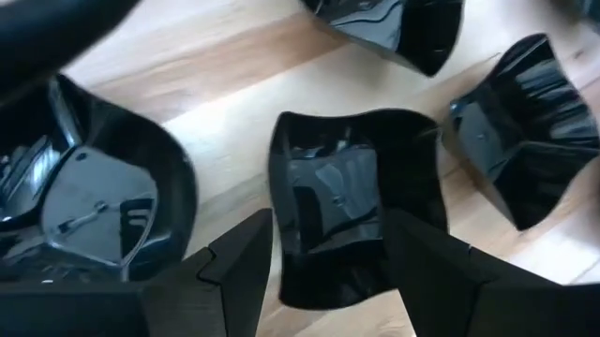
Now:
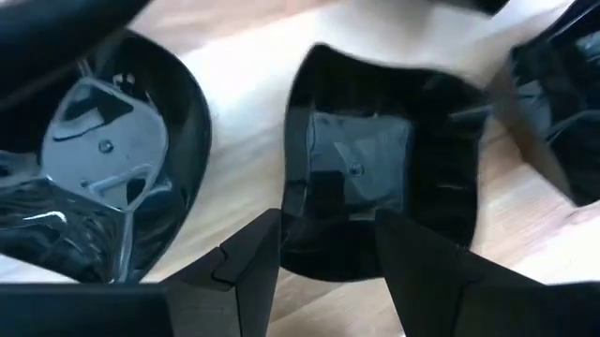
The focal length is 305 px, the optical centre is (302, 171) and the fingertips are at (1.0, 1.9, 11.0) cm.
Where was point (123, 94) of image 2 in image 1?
[116, 158]
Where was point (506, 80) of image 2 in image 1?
[452, 124]
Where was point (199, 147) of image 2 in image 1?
[187, 199]
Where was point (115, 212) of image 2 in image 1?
[111, 267]
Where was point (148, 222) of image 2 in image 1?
[145, 274]
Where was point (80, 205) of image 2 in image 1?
[78, 265]
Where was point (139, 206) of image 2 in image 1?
[133, 258]
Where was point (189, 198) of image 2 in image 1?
[183, 246]
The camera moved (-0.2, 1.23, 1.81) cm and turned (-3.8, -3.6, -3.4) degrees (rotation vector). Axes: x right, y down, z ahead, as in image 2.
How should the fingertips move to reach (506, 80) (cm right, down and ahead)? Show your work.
Match in image 1: (452, 124)
Lens distortion: small
Without the rotation = (452, 124) rotated by (3.8, 3.6, 3.4) degrees = (482, 111)
Shift in y = 111 − 80 = 31 px
Pixels from centre = 111 − 171 = -60 px
Depth = (focal length × move down − pixels from centre × move ahead) ÷ shift = (305 × 1.23 − (-60) × 1.81) ÷ 31 = (375.15 − (-108.6)) ÷ 31 = 483.75 ÷ 31 = 15.6 cm
Right of the camera ≈ 10.6 cm
Down from the camera ≈ -4.7 cm
From the fingertips = (right, down, depth) − fingertips = (10.6, -4.7, 15.6) − (1.0, 1.9, 11.0) = (9.6, -6.6, 4.6) cm
Between the fingers? no
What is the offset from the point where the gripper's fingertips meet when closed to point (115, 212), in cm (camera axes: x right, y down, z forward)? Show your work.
Match in image 1: (111, 267)
Lens distortion: small
Without the rotation = (111, 267) rotated by (3.8, 3.6, 3.4) degrees = (135, 232)
Shift in x = 135 − 115 = 20 px
Pixels from centre = 135 − 302 = -167 px
Depth = (focal length × move right − pixels from centre × move ahead) ÷ shift = (305 × (-0.2) − (-167) × 1.81) ÷ 20 = (-61 − (-302.27)) ÷ 20 = 241.27 ÷ 20 = 12.1 cm
Right of the camera = (x − centre x) × depth ÷ focal length = (115 − 302) × 12.1 ÷ 305 = -7.4 cm
Down from the camera = (y − centre y) × depth ÷ focal length = (212 − 171) × 12.1 ÷ 305 = 1.6 cm
From the fingertips = (right, down, depth) − fingertips = (-7.4, 1.6, 12.1) − (1.0, 1.9, 11.0) = (-8.4, -0.3, 1.1) cm
Between the fingers? no
